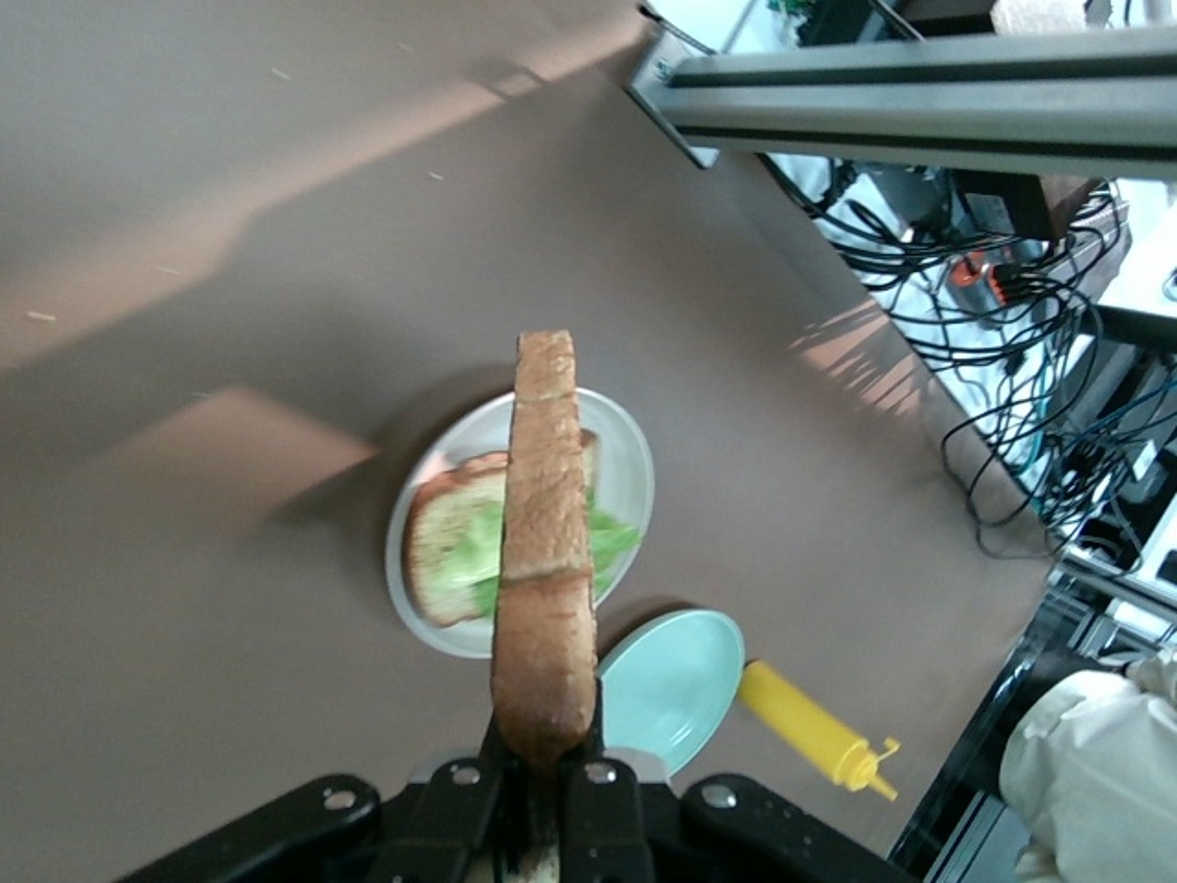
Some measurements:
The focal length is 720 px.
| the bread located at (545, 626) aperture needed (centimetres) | 2 |
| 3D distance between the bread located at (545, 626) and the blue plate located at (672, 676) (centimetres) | 58 |
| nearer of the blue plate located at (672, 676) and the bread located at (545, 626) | bread |
